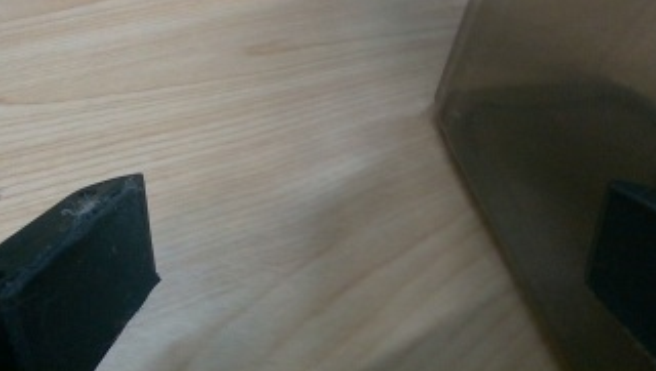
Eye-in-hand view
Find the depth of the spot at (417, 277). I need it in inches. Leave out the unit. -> 5.5
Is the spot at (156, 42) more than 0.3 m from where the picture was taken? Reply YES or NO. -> NO
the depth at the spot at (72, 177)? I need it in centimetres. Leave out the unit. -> 13.8
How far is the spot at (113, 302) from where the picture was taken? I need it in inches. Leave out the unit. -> 3.0
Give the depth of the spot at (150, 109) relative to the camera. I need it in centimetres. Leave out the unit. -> 15.9
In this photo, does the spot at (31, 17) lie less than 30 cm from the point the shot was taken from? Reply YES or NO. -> YES
